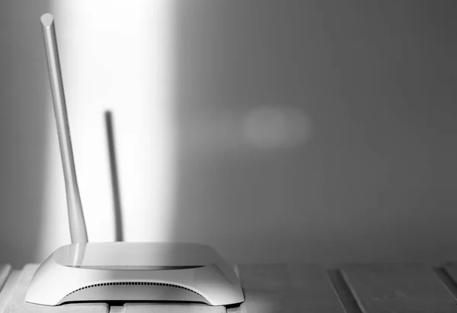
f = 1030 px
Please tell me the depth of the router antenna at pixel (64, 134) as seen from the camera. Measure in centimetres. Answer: 85.3 centimetres
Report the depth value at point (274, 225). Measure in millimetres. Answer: 971 millimetres
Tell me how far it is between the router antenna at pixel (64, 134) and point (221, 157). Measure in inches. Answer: 6.5 inches
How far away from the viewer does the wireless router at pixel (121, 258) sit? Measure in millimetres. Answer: 843 millimetres
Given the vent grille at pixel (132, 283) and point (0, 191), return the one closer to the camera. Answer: the vent grille at pixel (132, 283)
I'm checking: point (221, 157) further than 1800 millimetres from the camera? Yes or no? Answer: no
